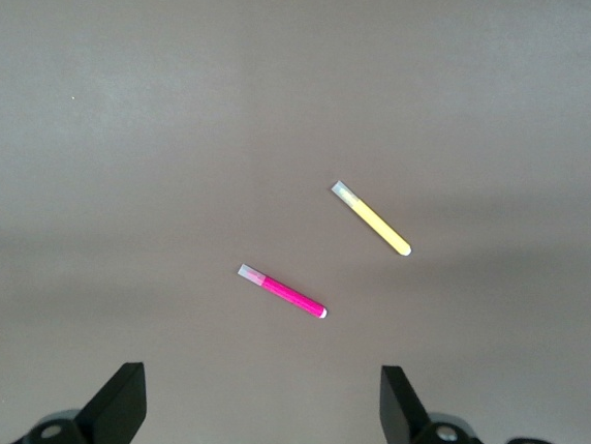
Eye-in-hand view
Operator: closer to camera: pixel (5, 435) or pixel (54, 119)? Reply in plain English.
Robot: Pixel (54, 119), by the look of it.
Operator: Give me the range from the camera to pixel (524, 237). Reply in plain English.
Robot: It's roughly 0.523m from the lens.
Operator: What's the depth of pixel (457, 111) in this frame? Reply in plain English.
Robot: Close to 0.491m.
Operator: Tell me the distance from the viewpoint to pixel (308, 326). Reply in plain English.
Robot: That's 0.558m.
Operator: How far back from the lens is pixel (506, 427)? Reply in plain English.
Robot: About 0.588m.
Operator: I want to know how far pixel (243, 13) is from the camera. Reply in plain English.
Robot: Its depth is about 0.471m.
